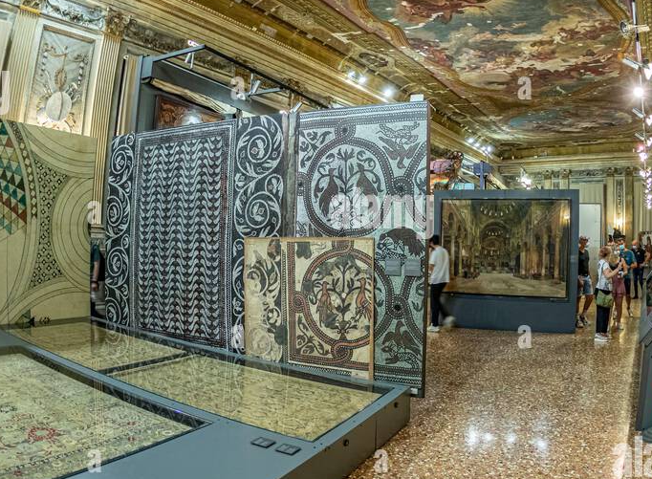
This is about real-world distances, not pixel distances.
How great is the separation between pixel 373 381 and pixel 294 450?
1733mm

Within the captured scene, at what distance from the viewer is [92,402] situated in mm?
3946

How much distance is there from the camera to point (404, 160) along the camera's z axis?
4780mm

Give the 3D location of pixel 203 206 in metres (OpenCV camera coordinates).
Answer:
(-1.42, -0.38, 6.33)

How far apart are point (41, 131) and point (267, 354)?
15.7 feet

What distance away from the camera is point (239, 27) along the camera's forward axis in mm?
10331

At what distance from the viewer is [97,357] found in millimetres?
5389

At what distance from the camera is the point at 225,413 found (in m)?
3.70

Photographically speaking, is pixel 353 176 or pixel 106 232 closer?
pixel 353 176

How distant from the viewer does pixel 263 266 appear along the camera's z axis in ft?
18.3

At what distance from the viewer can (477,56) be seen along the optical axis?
12130mm

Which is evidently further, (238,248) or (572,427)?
(238,248)

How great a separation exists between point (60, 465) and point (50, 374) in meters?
2.11

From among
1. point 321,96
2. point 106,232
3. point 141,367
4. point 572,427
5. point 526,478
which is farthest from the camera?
point 321,96

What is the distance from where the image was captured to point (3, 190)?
7283mm

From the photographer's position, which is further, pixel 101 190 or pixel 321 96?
pixel 321 96

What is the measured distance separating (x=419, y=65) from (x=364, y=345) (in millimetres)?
10080

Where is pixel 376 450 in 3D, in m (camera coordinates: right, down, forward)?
(0.38, 1.53, 3.61)

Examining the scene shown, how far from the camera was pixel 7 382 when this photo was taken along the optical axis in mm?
4465

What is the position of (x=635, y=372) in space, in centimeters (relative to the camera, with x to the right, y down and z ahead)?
(375, 161, 575)

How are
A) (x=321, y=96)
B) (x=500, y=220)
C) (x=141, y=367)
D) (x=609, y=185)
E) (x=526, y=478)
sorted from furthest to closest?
(x=609, y=185) → (x=321, y=96) → (x=500, y=220) → (x=141, y=367) → (x=526, y=478)

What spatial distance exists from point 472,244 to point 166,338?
580 cm

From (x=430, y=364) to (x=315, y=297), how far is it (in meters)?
2.12
